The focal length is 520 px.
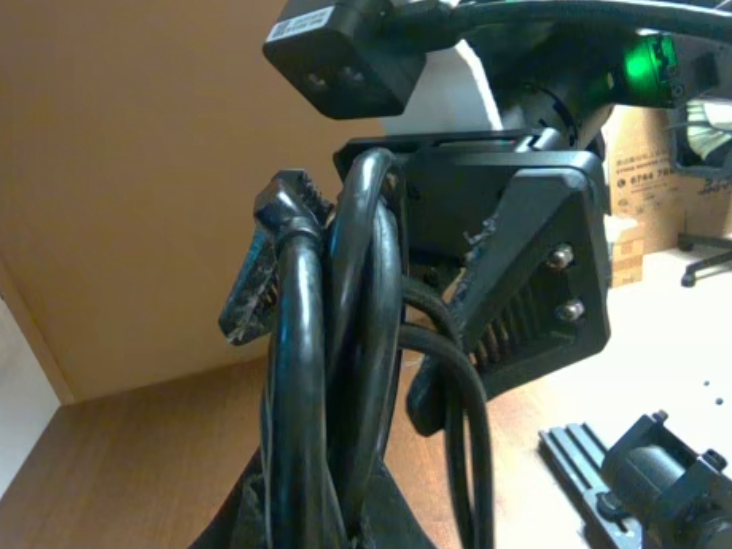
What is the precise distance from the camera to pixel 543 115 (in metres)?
0.225

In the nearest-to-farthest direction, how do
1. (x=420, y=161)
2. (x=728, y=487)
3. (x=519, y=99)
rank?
1. (x=420, y=161)
2. (x=519, y=99)
3. (x=728, y=487)

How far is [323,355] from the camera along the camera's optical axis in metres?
0.073

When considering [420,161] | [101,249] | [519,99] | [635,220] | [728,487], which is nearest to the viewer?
[420,161]

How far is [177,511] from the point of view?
0.635 meters

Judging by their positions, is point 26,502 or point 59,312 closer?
point 26,502

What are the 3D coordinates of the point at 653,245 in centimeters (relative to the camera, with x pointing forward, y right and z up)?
(256.3, 136.8, 13.7)

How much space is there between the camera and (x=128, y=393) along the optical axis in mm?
916

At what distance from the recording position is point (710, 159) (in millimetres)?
2205

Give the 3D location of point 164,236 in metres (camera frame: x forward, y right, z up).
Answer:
(0.829, -0.332, 0.063)

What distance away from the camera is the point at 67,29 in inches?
27.34

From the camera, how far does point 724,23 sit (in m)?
0.134

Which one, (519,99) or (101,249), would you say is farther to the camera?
(101,249)

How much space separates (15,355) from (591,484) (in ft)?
2.840

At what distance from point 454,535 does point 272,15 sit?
698 millimetres

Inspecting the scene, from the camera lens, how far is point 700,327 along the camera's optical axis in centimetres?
205.6

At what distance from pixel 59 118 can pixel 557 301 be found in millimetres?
811

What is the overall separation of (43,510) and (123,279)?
36.3 centimetres

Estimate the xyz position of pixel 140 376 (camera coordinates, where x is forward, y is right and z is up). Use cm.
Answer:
(92.6, -41.7, -18.8)

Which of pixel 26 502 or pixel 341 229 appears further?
pixel 26 502

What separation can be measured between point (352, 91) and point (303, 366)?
13.7 cm

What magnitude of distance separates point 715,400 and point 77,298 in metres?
0.882

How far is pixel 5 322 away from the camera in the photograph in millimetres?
814
